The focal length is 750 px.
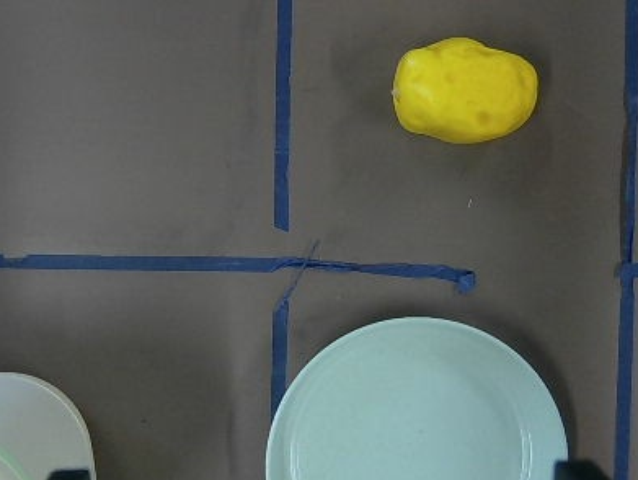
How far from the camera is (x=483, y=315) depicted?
531 millimetres

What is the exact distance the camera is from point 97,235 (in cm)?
50.9

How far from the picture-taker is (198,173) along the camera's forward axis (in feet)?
1.677

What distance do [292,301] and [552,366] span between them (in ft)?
0.605

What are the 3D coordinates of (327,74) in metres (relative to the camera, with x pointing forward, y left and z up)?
(0.512, -0.006, 0.113)

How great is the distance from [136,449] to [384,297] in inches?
7.91

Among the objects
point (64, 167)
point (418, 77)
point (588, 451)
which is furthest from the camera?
point (588, 451)

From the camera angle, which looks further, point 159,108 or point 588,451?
point 588,451

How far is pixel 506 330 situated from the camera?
0.533m

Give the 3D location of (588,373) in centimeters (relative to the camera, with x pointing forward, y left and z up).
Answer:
(53.8, -18.5, -9.1)

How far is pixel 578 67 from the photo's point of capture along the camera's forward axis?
1.718 ft

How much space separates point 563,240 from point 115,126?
0.318 metres

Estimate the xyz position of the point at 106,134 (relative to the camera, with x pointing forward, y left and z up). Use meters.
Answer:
(0.505, 0.145, 0.072)

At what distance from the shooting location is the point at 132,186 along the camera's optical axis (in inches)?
20.03

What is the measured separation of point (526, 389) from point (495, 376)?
22 mm

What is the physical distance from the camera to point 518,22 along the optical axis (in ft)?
1.701

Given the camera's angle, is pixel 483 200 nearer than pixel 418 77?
No

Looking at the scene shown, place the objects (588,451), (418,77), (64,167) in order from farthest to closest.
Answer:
1. (588,451)
2. (64,167)
3. (418,77)

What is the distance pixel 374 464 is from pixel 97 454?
0.625 feet

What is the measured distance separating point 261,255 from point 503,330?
0.174 meters

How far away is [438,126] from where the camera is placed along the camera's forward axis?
0.481 m

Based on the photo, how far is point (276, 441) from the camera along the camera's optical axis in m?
0.509
